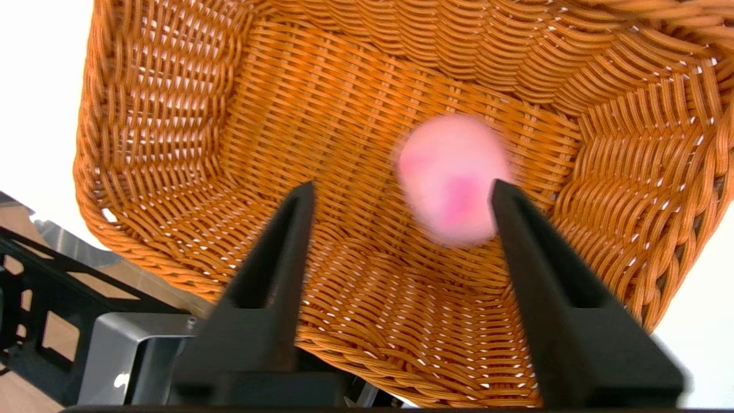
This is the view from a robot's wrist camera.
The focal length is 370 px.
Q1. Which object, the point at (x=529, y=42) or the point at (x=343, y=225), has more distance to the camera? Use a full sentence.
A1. Checking the point at (x=529, y=42) against the point at (x=343, y=225), the farther from the camera turns out to be the point at (x=343, y=225).

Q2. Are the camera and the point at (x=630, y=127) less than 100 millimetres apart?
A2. no

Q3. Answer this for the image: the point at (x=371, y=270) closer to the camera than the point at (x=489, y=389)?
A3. no

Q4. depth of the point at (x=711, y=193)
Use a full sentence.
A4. From the lens, the point at (x=711, y=193) is about 136 millimetres away.

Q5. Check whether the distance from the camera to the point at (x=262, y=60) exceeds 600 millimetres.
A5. no

